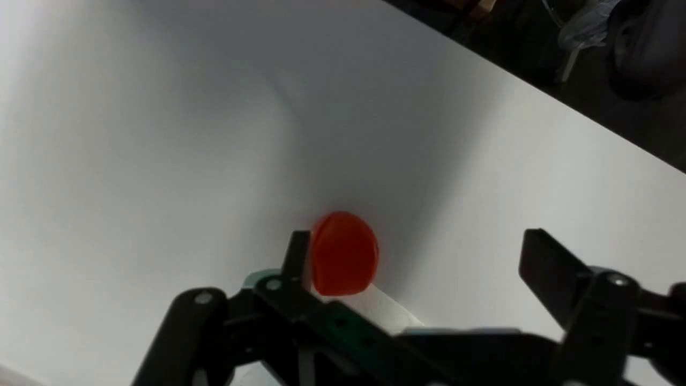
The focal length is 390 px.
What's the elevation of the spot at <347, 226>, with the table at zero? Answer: It's 1.1 inches up.
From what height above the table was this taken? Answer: It's 11.5 inches up.
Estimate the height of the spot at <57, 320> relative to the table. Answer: It's 0.0 inches up.
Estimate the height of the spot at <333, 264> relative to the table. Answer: It's 1.5 inches up.
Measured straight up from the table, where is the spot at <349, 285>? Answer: Its height is 1.5 inches.
